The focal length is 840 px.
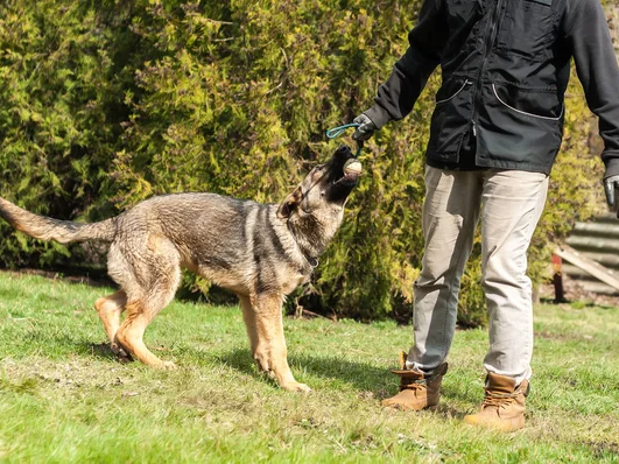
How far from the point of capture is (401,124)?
32.2ft

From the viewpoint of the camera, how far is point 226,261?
597 cm

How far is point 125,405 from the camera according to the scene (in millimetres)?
4266

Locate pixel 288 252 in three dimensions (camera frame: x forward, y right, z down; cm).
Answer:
(584, -15, 14)

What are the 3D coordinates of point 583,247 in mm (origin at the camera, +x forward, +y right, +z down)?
(16949, 5546, 319)

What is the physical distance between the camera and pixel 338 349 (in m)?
7.79

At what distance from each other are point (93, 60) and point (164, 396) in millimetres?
7643

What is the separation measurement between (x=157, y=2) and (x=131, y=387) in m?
6.16

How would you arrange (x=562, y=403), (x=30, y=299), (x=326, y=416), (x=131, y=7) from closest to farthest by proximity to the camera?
(x=326, y=416) → (x=562, y=403) → (x=30, y=299) → (x=131, y=7)

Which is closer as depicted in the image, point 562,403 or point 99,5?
point 562,403

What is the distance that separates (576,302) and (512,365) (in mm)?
10470

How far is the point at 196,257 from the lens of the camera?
19.9 ft

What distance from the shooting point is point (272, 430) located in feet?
13.2

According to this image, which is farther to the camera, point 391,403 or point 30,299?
point 30,299

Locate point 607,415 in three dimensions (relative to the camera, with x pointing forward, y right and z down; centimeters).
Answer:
(556, 198, 122)

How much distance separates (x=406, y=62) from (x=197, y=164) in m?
4.86

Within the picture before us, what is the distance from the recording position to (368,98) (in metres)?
9.87

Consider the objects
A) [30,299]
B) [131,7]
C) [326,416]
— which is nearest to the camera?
[326,416]

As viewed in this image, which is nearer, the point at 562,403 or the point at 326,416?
the point at 326,416

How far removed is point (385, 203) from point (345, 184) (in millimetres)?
4026

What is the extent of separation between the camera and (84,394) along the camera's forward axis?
4391mm

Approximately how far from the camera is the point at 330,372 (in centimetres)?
619

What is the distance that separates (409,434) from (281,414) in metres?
0.67
